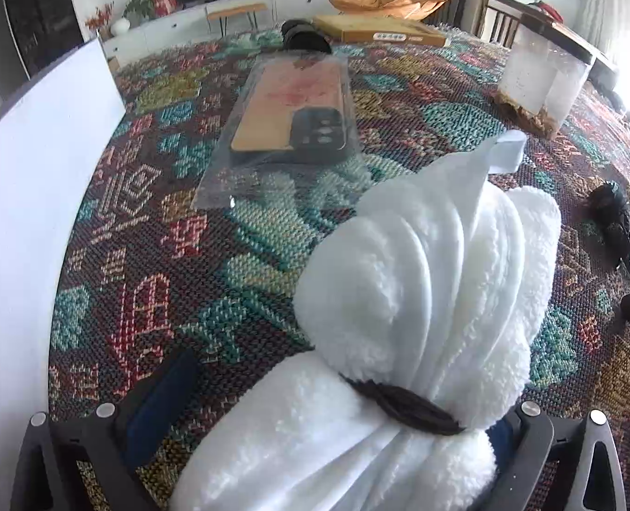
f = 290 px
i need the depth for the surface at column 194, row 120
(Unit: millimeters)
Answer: ~201 millimetres
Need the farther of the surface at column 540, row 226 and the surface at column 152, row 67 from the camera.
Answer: The surface at column 152, row 67
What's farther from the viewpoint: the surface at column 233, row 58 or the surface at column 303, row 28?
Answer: The surface at column 233, row 58
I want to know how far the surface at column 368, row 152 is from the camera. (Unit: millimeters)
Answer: ~172 millimetres
